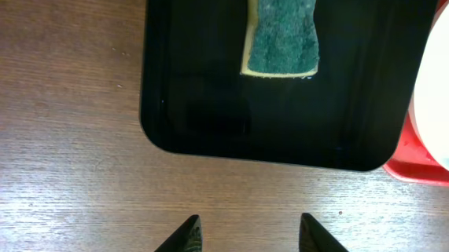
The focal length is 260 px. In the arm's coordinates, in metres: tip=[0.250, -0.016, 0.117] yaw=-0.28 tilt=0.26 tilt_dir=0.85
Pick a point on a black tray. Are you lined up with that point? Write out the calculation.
Black tray: at (320, 121)
Going straight down, the gripper lands at: (236, 155)
Error right in the image ≈ 0.075 m
Error up in the image ≈ 0.019 m
Image right, in the arm's axes = (cos(yaw), sin(yaw)) = (cos(-0.28), sin(-0.28)) = (0.961, -0.276)
Image up, in the arm's axes = (-sin(yaw), cos(yaw)) = (0.276, 0.961)
Move = error right · image right + error up · image up = 0.075 · (0.961, -0.276) + 0.019 · (0.276, 0.961) = (0.077, -0.002) m
Target = tip + move = (0.250, -0.016) + (0.077, -0.002) = (0.327, -0.018) m
Distance to move = √(0.077² + (-0.002)²) = 0.077 m
Lined up (within 0.02 m)? 0.077 ≥ 0.02, so no
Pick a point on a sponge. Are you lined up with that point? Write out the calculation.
Sponge: at (280, 53)
Going straight down, the gripper lands at: (236, 155)
Error right in the image ≈ 0.030 m
Error up in the image ≈ 0.072 m
Image right, in the arm's axes = (cos(yaw), sin(yaw)) = (cos(-0.28), sin(-0.28)) = (0.961, -0.276)
Image up, in the arm's axes = (-sin(yaw), cos(yaw)) = (0.276, 0.961)
Move = error right · image right + error up · image up = 0.030 · (0.961, -0.276) + 0.072 · (0.276, 0.961) = (0.049, 0.061) m
Target = tip + move = (0.250, -0.016) + (0.049, 0.061) = (0.299, 0.045) m
Distance to move = √(0.049² + 0.061²) = 0.078 m
Lined up (within 0.02 m)? 0.078 ≥ 0.02, so no
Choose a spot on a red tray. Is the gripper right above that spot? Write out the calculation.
Red tray: at (411, 166)
Going straight down, the gripper lands at: (236, 155)
Error right in the image ≈ 0.168 m
Error up in the image ≈ -0.024 m
Image right, in the arm's axes = (cos(yaw), sin(yaw)) = (cos(-0.28), sin(-0.28)) = (0.961, -0.276)
Image up, in the arm's axes = (-sin(yaw), cos(yaw)) = (0.276, 0.961)
Move = error right · image right + error up · image up = 0.168 · (0.961, -0.276) + (-0.024) · (0.276, 0.961) = (0.155, -0.069) m
Target = tip + move = (0.250, -0.016) + (0.155, -0.069) = (0.405, -0.085) m
Distance to move = √(0.155² + (-0.069)²) = 0.170 m
Lined up (within 0.02 m)? 0.170 ≥ 0.02, so no
